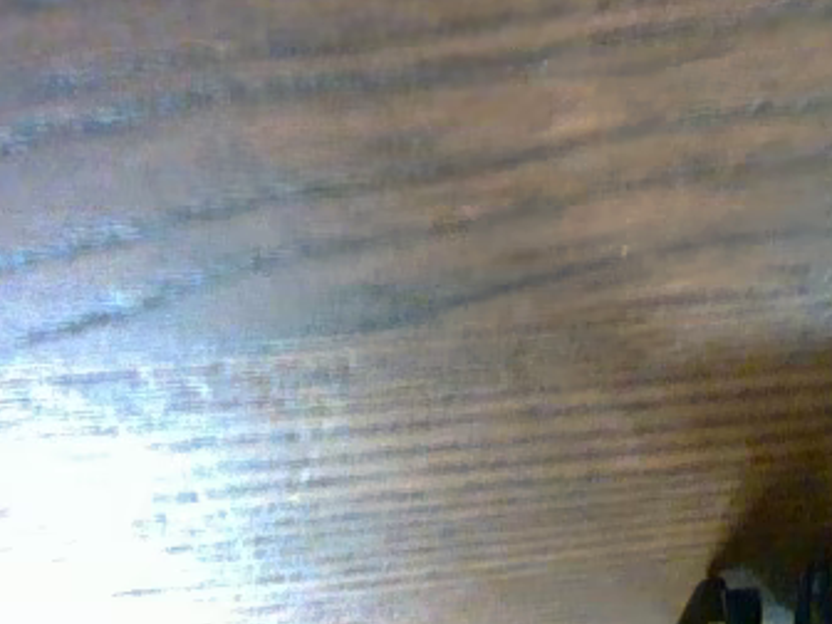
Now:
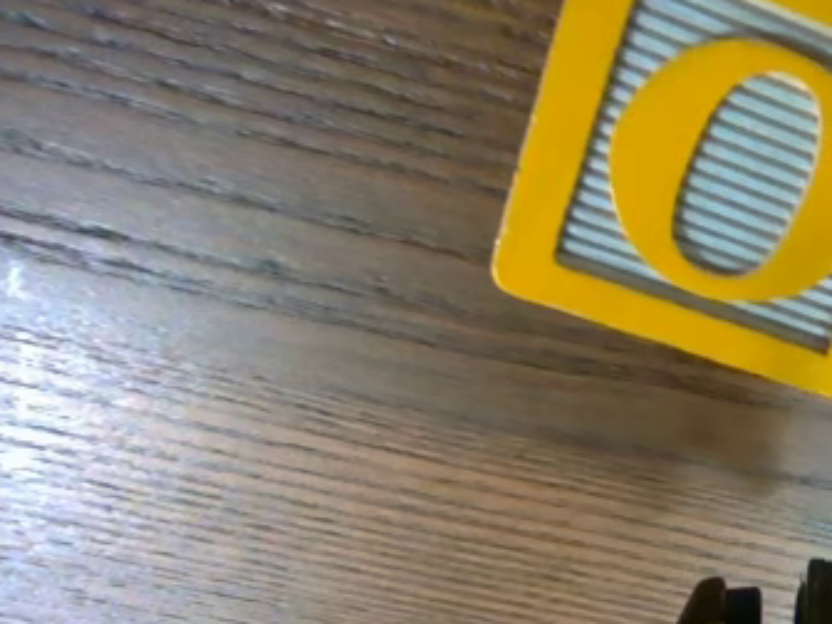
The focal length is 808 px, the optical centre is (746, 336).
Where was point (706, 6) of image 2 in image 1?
out of view
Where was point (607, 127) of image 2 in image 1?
out of view
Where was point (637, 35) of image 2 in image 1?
out of view
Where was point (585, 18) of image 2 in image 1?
out of view
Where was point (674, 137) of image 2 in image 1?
out of view
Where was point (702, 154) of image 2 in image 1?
out of view
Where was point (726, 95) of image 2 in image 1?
out of view
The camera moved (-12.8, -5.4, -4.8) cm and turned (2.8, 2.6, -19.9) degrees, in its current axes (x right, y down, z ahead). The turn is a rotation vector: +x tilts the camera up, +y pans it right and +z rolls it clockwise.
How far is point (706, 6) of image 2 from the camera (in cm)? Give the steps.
Same point in image 1: out of view, so can't triangulate
Estimated depth ≈ 5.3 cm
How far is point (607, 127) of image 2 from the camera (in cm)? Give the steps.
Same point in image 1: out of view, so can't triangulate
Estimated depth ≈ 5.6 cm
